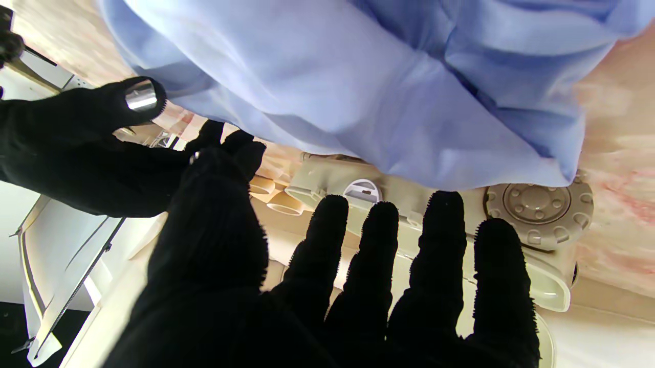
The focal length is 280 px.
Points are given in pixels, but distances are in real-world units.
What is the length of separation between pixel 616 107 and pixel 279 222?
2.074 ft

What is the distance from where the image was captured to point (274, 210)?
28.46 inches

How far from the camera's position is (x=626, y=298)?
32.8 centimetres

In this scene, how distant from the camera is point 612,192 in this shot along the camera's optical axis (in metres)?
0.179

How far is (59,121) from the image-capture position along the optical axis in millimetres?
137

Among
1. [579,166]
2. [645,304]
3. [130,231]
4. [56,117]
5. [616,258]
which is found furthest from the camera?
[130,231]

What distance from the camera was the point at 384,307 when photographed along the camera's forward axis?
4.07 inches

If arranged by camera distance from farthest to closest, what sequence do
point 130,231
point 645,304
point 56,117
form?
point 130,231 > point 645,304 > point 56,117

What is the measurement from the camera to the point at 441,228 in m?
0.115

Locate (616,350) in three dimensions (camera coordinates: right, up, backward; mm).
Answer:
(333, -189, -317)

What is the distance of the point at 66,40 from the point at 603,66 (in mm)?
634

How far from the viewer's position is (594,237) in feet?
0.799

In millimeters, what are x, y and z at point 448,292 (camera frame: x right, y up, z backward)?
(42, -37, -100)

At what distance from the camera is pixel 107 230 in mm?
1657

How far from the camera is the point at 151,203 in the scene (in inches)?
7.20

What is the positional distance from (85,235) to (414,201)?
2.284 meters

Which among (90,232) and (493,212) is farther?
(90,232)

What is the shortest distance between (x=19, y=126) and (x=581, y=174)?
321 mm

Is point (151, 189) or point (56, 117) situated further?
point (151, 189)

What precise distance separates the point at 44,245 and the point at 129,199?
2715 millimetres

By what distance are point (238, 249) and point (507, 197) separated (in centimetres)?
17.8

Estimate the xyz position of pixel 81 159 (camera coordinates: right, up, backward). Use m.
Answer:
(-0.144, 0.017, -0.159)

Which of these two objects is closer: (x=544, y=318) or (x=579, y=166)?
(x=579, y=166)
